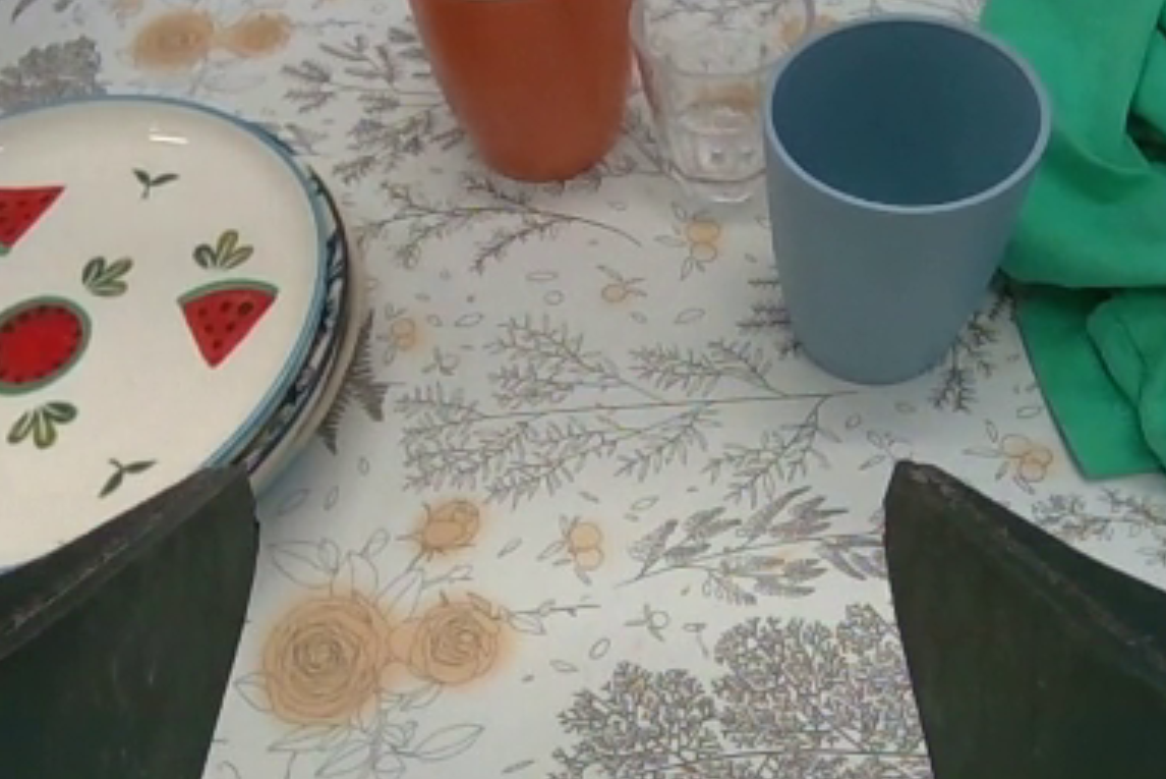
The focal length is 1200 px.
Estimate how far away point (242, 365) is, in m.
0.387
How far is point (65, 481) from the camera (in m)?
0.368
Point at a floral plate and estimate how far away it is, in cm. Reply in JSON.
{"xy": [59, 313], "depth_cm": 41.1}
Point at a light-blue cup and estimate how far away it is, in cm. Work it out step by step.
Position in the image: (905, 120)
Edges: (908, 16), (908, 377)
Apparent size = 377 - 16 = 361 px
True size ≈ 11.3 cm
Depth = focal length · true size / apparent size = 1200 · 11.3 / 361 = 37.6 cm
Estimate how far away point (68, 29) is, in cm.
56.1
